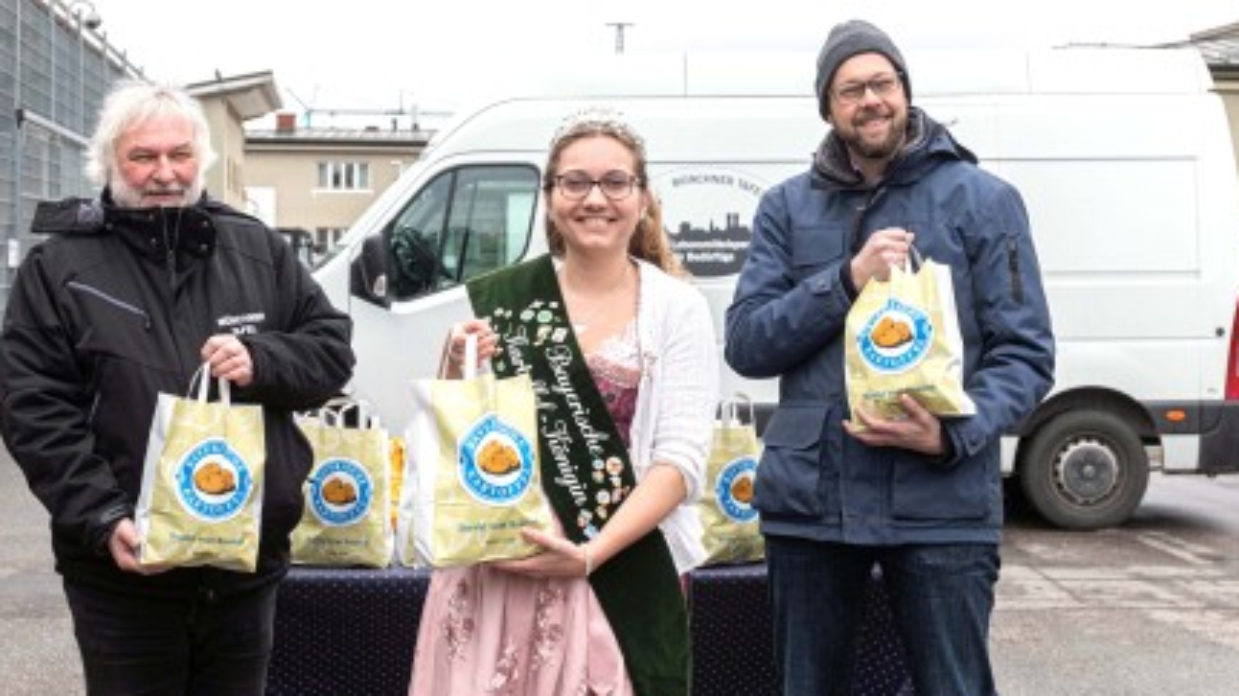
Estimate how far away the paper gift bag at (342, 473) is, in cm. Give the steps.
Endpoints: (348, 398), (339, 567)
Physical size ≈ 40.5 cm
Size in pixels = √((348 − 339)² + (567 − 398)²) = 169 px
Focal length ≈ 1660 px
Depth = focal length × physical size / size in pixels = 1660 × 40.5 / 169 = 397.8 cm
